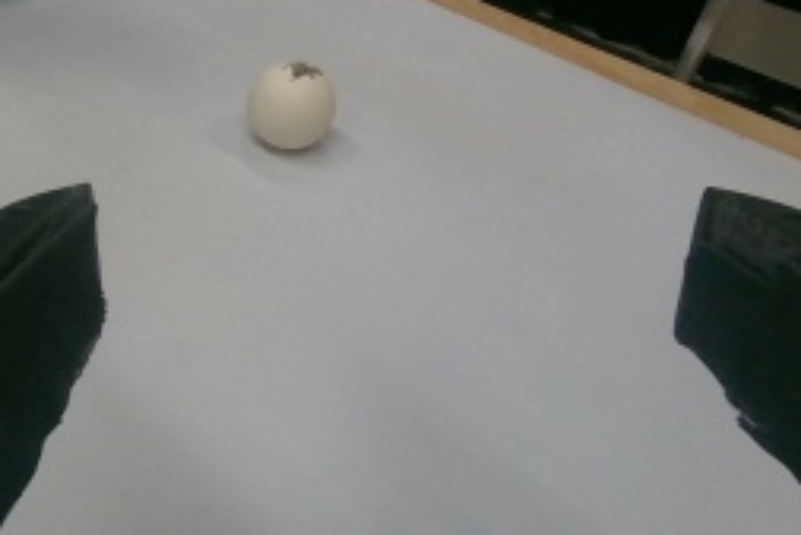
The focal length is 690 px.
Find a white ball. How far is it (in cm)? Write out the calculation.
Position in the image: (292, 102)
Opposite edges: (248, 106), (334, 106)
Size in pixels = 334 - 248 = 86 px
Actual size ≈ 3.7 cm
Distance = focal length · actual size / size in pixels = 690 · 3.7 / 86 = 29.7 cm
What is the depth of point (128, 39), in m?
0.39
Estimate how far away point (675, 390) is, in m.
0.23
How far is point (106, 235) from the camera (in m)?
0.26
